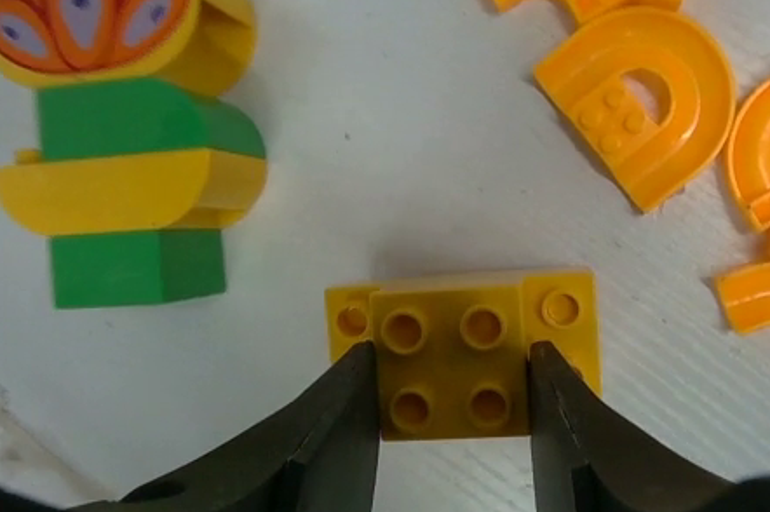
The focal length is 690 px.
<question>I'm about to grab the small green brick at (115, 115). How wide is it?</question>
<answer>~1.8 cm</answer>
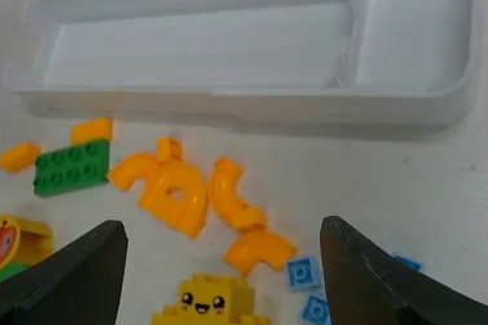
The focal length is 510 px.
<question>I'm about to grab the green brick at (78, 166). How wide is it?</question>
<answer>~3.2 cm</answer>
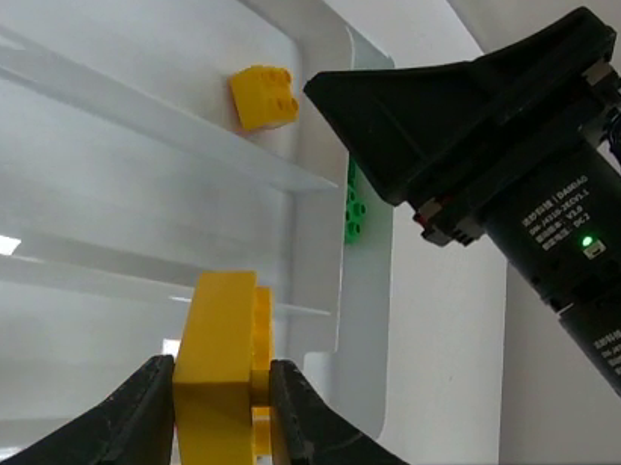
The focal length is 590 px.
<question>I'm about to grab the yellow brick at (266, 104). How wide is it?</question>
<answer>~3.3 cm</answer>
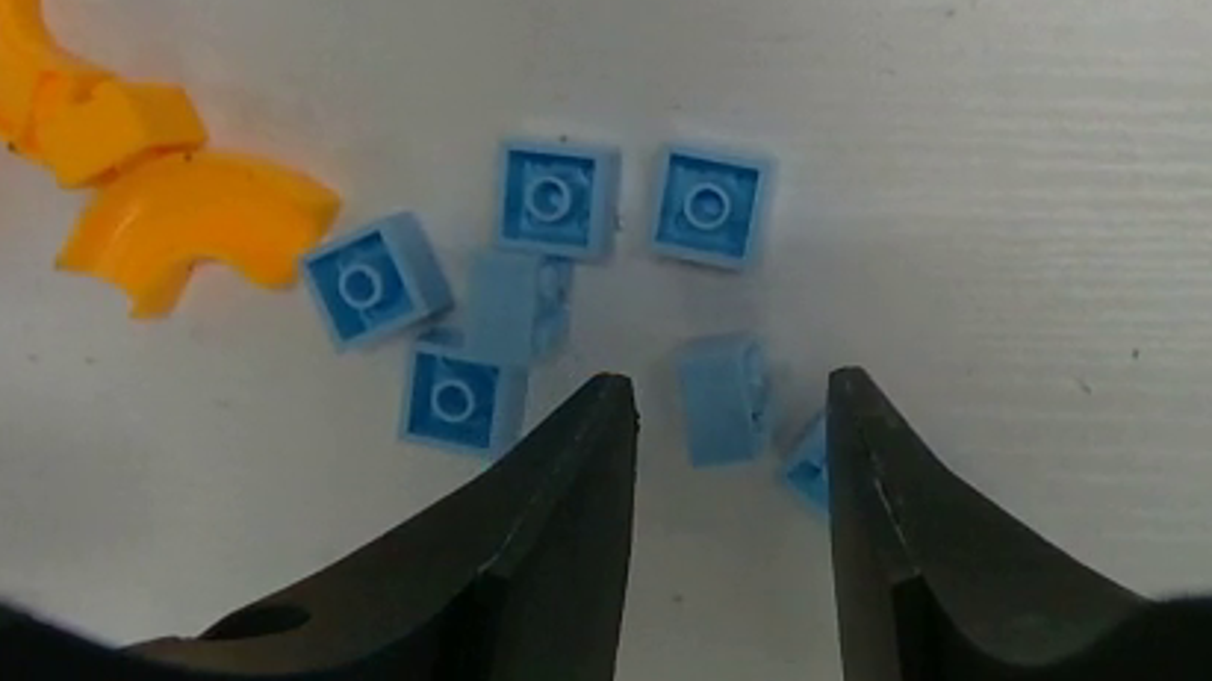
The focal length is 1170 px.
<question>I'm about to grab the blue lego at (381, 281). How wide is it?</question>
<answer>~1.8 cm</answer>
